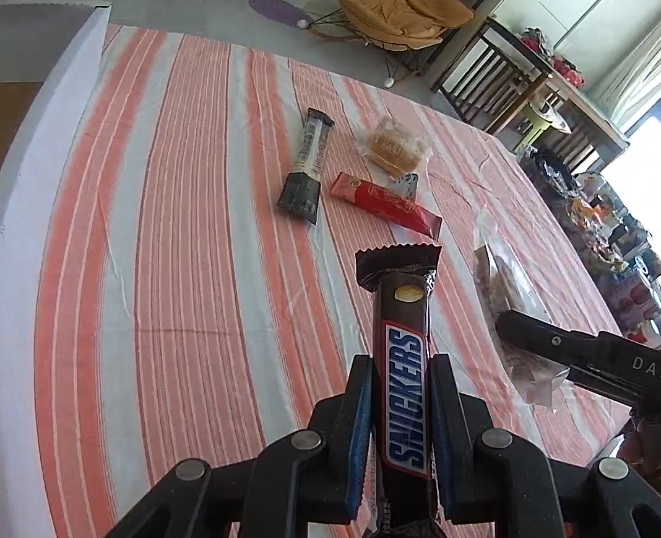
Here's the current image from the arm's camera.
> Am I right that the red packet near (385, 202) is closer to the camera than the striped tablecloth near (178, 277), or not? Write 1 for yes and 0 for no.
0
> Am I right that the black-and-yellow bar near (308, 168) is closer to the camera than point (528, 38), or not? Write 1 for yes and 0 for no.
1
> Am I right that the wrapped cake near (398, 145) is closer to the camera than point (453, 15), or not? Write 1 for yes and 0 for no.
1
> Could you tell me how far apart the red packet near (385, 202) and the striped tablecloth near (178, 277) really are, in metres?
0.244 metres
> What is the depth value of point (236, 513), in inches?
2.6 inches
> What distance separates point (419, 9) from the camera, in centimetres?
199.6 centimetres
